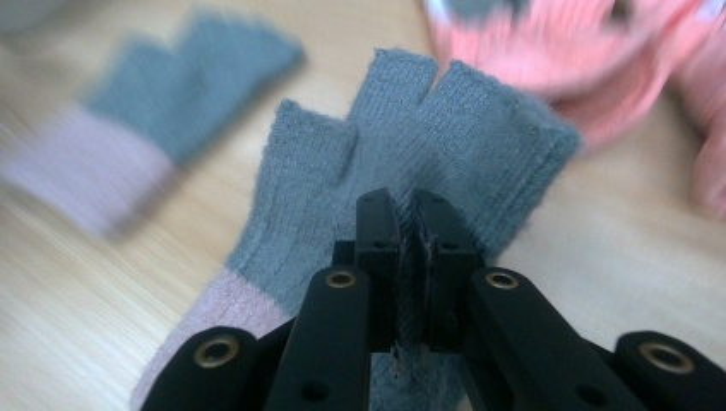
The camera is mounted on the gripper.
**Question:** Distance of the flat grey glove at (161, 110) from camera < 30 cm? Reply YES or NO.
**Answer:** YES

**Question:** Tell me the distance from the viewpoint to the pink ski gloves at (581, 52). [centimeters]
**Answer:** 15.3 cm

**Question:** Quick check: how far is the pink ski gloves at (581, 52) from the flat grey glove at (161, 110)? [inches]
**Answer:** 8.2 in

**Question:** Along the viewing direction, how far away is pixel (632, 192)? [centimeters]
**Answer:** 16.9 cm

